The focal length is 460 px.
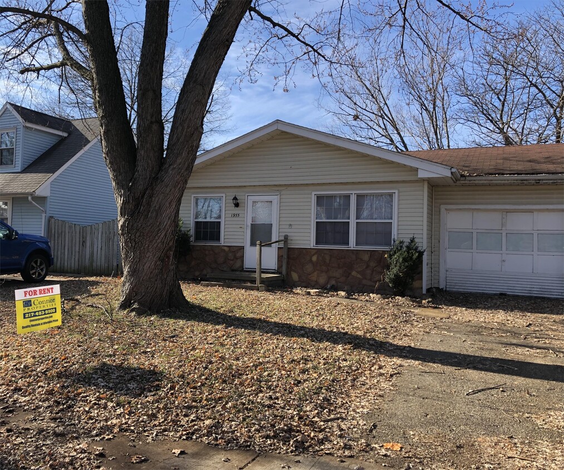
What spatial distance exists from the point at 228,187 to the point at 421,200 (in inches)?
219

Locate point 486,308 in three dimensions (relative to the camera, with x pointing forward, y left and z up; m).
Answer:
(10.15, -4.49, -1.61)

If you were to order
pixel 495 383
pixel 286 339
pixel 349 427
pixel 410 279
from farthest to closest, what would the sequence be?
pixel 410 279 > pixel 286 339 > pixel 495 383 > pixel 349 427

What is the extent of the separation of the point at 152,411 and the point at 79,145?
17012 mm

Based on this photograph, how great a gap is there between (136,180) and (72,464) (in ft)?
16.0

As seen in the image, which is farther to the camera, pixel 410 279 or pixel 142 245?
pixel 410 279

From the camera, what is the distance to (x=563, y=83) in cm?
1952

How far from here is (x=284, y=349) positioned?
233 inches

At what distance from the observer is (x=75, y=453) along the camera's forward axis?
3271 mm

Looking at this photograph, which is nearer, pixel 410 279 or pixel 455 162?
pixel 410 279

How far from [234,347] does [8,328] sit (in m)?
3.66

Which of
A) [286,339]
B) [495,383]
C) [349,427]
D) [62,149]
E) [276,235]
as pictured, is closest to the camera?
[349,427]

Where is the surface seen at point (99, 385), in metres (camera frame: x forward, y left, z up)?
(4.49, 1.77, -1.46)

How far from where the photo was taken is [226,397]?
14.1 ft

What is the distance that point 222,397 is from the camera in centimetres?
428

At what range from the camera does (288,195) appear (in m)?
12.9

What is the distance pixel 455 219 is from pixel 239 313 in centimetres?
712

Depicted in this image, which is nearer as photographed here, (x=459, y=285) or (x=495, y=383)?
(x=495, y=383)

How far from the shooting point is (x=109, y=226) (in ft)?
50.4

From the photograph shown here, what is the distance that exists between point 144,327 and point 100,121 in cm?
350

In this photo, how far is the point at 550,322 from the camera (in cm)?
871

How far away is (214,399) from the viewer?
13.9 feet

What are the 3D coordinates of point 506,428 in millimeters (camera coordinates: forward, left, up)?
(3889, -1888, -1628)
